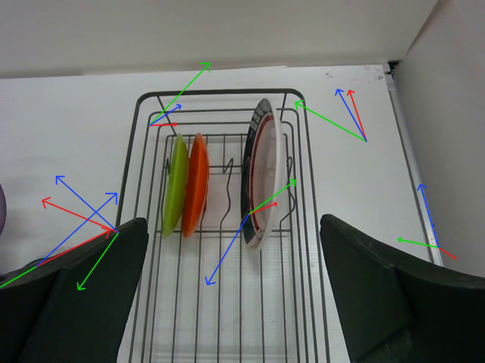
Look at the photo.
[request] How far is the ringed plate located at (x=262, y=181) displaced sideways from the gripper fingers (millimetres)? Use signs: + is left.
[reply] -33
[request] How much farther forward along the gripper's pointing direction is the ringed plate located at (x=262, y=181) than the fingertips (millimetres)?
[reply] 204
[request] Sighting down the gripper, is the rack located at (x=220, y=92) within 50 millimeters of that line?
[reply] No.
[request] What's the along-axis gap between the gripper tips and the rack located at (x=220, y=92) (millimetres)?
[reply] 307
